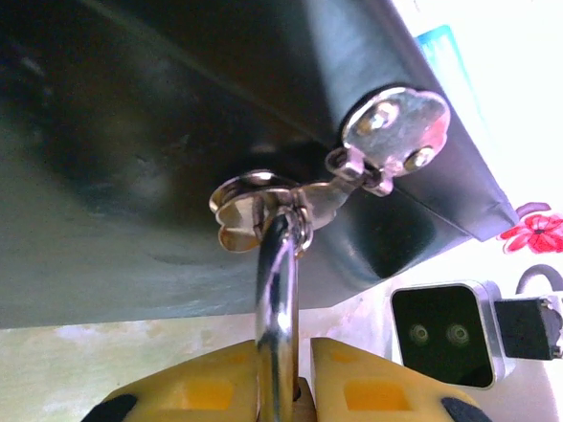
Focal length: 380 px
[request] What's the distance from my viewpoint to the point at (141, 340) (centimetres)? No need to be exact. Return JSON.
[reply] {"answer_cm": 15}
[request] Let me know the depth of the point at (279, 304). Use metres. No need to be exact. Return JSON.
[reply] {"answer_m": 0.06}
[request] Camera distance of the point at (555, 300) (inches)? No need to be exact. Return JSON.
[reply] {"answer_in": 6}
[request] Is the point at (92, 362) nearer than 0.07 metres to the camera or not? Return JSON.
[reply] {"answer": false}
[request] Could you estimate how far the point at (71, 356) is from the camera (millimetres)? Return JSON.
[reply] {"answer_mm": 125}
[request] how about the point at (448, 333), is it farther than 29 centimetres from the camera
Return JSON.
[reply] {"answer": false}
